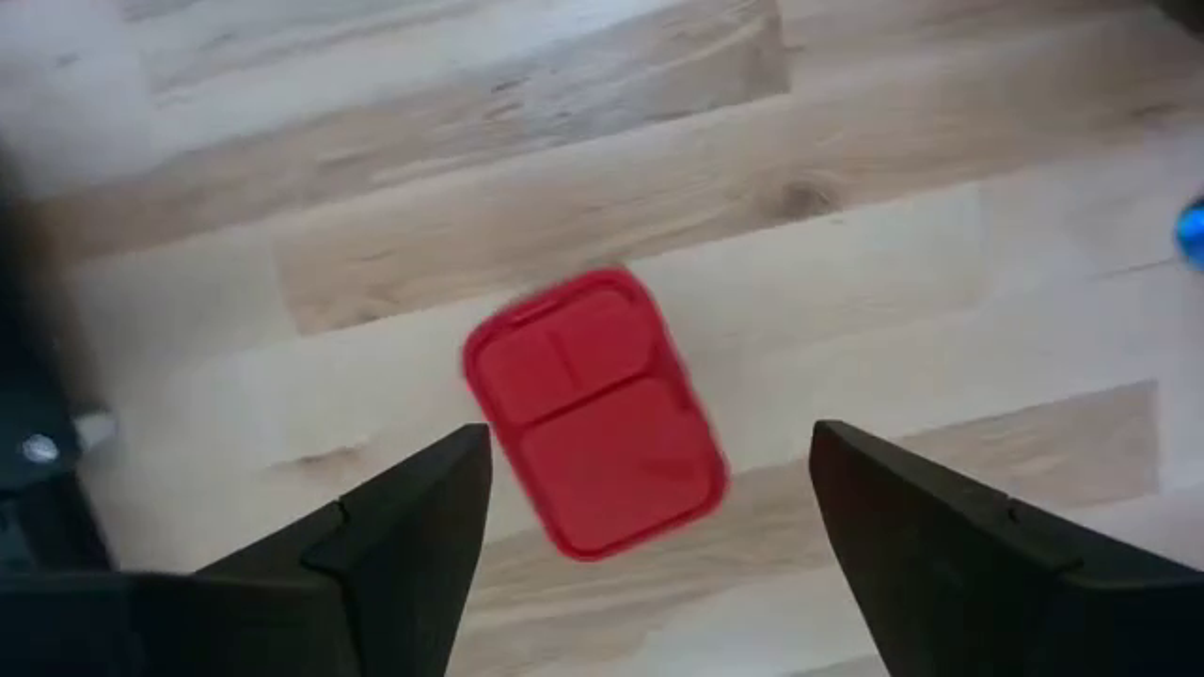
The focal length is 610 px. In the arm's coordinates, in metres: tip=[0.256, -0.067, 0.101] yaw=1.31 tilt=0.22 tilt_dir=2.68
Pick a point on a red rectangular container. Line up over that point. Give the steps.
Red rectangular container: pixel (597, 412)
Going straight down, the gripper lands at: (643, 406)
Offset right in the picture ≈ -0.011 m
Offset up in the picture ≈ -0.002 m
Picture right, in the arm's axes = (cos(yaw), sin(yaw)) = (cos(1.31), sin(1.31)) = (0.258, 0.966)
Picture up, in the arm's axes = (-sin(yaw), cos(yaw)) = (-0.966, 0.258)
Move = offset right × picture right + offset up × picture up = -0.011 × (0.258, 0.966) + (-0.002) × (-0.966, 0.258) = (-0.001, -0.011) m
New position = tip + move = (0.256, -0.067) + (-0.001, -0.011) = (0.255, -0.078) m
Distance to move = √((-0.001)² + (-0.011)²) = 0.011 m
Lined up before the move (within 0.02 m)? 0.011 < 0.02, so yes
